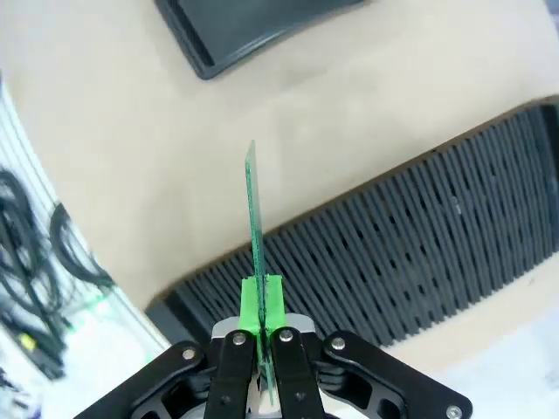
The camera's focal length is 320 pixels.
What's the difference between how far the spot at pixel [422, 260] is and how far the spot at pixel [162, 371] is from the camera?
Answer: roughly 193 mm
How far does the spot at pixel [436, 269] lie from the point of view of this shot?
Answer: roughly 284 mm
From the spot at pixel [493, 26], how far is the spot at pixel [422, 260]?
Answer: roughly 244 mm
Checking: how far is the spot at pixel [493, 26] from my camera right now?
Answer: roughly 216 mm
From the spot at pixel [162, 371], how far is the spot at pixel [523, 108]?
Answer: roughly 343 mm
